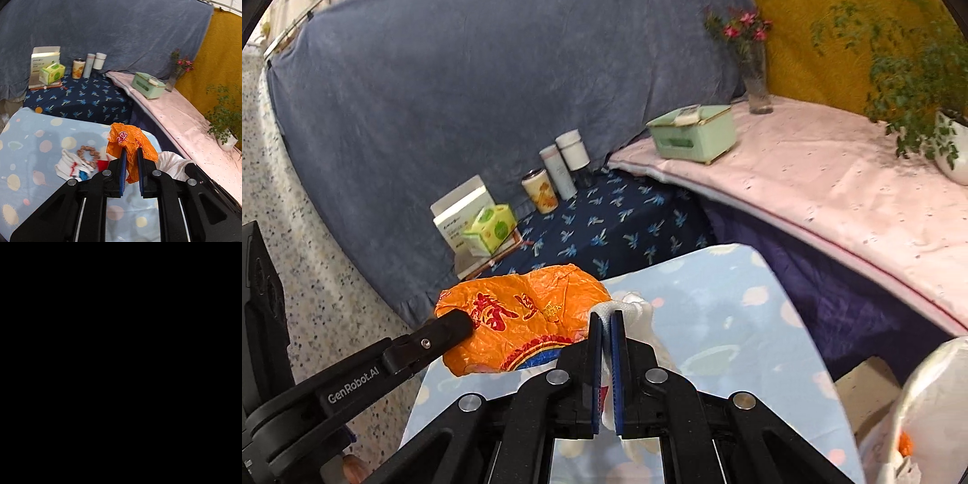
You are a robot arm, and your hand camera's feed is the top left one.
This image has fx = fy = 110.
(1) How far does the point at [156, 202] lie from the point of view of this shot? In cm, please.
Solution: 27.3 centimetres
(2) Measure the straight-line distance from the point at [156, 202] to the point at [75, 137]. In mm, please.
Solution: 342 millimetres
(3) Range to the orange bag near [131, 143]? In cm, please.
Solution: 11.8 centimetres
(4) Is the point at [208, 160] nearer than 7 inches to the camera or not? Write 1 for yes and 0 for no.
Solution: 0
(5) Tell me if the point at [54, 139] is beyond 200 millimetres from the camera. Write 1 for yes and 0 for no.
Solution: 1
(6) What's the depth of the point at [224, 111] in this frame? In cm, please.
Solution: 47.6 centimetres
